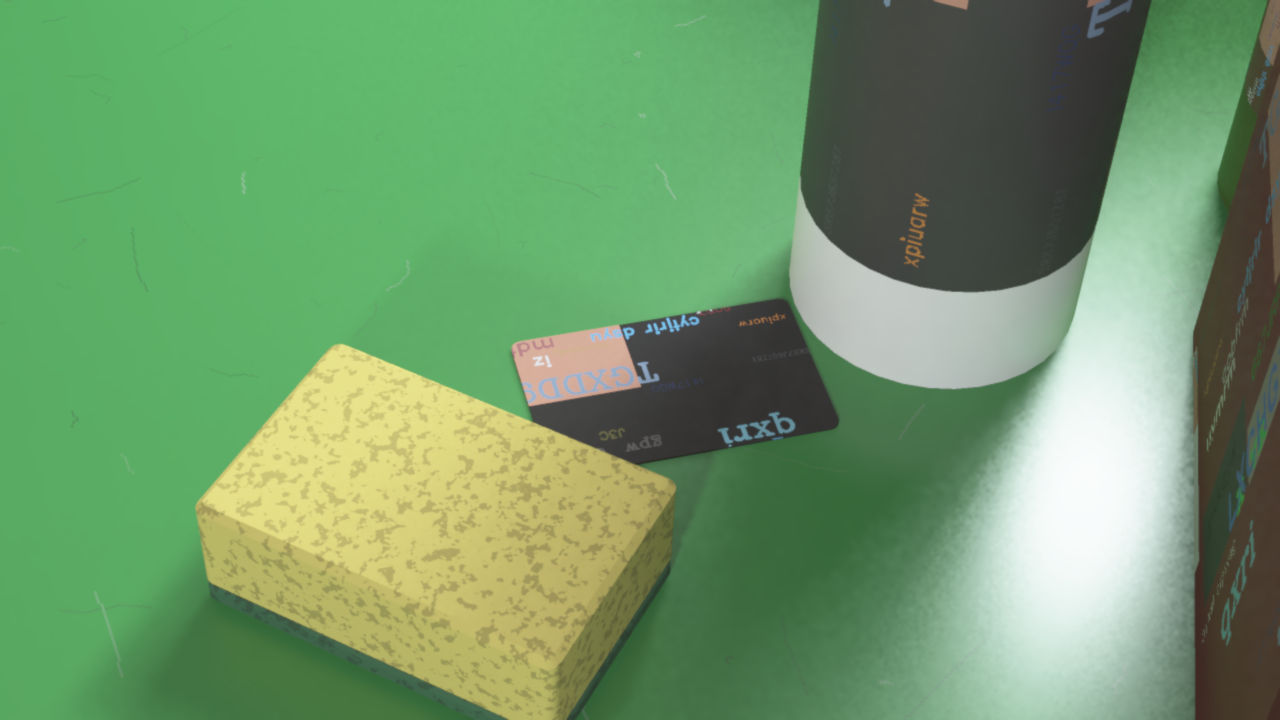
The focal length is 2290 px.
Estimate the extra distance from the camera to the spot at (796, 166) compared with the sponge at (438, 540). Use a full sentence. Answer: The depth offset of the spot at (796, 166) relative to the sponge at (438, 540) is 15.9 cm.
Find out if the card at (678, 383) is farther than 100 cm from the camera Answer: no
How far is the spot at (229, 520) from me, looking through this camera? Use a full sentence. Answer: The spot at (229, 520) has a depth from the camera of 58.0 cm.
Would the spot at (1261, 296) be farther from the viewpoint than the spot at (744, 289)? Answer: no
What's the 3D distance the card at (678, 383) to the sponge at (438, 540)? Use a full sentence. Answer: A string stretched from the card at (678, 383) to the sponge at (438, 540) would measure 11.7 cm.
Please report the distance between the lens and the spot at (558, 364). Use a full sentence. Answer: From the viewpoint of this photo, the spot at (558, 364) is 67.2 cm away.
